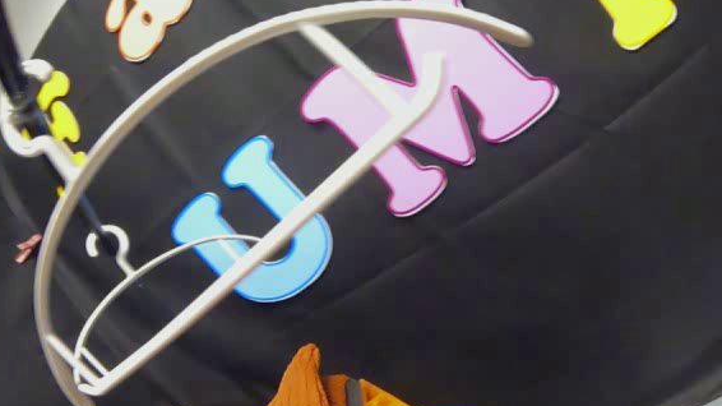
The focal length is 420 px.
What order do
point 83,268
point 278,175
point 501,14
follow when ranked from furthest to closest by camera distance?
point 83,268
point 278,175
point 501,14

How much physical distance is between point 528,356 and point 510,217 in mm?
316

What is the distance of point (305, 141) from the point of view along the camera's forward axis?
2.252 ft

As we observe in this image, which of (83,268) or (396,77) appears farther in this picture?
(83,268)

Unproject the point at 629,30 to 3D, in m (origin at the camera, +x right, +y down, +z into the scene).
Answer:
(0.458, -0.324, 0.519)

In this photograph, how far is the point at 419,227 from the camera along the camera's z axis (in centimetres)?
67.0

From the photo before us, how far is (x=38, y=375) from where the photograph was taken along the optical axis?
2.706 ft

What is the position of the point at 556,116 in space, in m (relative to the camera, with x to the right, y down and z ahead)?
(0.313, -0.153, 0.585)

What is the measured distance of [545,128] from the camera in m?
0.593

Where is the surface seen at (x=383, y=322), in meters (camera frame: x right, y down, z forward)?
(0.043, 0.250, 0.725)

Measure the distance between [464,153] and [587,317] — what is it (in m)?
0.413

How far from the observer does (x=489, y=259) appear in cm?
65.7

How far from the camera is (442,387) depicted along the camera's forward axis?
736 mm

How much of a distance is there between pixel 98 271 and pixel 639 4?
1357 millimetres

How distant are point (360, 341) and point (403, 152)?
1.345 ft

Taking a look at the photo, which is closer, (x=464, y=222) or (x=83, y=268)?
(x=464, y=222)

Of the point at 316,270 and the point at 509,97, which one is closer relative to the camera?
the point at 509,97

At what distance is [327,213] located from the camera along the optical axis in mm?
699

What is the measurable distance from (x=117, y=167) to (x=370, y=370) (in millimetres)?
730

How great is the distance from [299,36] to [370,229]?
398mm

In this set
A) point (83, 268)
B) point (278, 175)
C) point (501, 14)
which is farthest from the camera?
point (83, 268)

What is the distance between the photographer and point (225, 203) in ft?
2.447

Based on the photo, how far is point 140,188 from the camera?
30.88 inches
